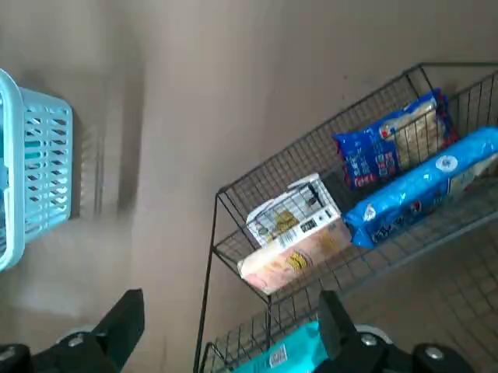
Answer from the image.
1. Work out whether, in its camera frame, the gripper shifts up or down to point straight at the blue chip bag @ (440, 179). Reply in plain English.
In the camera picture, the vertical way to aim at the blue chip bag @ (440, 179) is up.
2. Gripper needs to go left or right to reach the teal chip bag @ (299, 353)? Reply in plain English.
The lateral correction needed for the teal chip bag @ (299, 353) is to the right.
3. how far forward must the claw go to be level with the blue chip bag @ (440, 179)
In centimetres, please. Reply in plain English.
Counting only the direction the gripper points, the blue chip bag @ (440, 179) is ahead of the jaw tips by 21.1 cm.
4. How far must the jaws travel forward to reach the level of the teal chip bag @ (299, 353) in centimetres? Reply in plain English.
The forward offset of the teal chip bag @ (299, 353) from the gripper's fingertips along the gripper's axis is 6.4 cm.
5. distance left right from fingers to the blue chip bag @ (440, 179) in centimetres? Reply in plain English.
Relative to the jaws, the side-to-side position of the blue chip bag @ (440, 179) is 23.6 cm right.
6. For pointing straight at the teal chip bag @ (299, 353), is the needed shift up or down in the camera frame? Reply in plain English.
Aiming the end effector at the teal chip bag @ (299, 353) requires, in the camera image, a move down.
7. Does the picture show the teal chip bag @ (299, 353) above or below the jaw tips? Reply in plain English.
The teal chip bag @ (299, 353) appears below the jaw tips in the picture.
